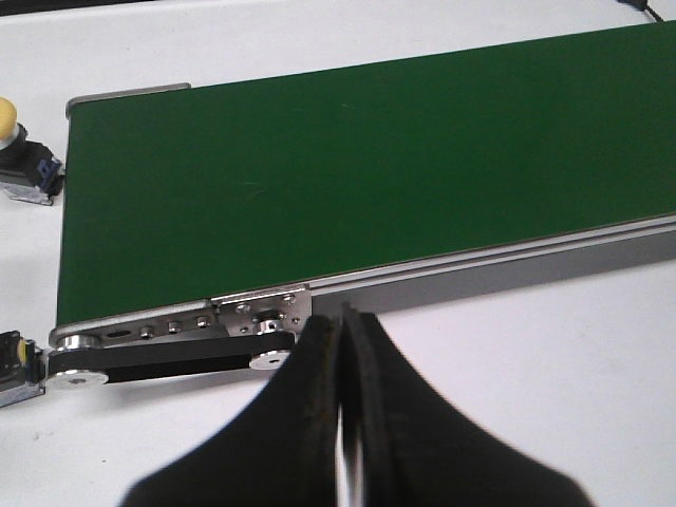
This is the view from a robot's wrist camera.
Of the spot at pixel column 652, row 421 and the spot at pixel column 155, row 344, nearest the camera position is the spot at pixel column 155, row 344.
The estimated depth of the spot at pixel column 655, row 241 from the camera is 327 millimetres.
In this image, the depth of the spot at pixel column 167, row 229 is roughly 288 millimetres.
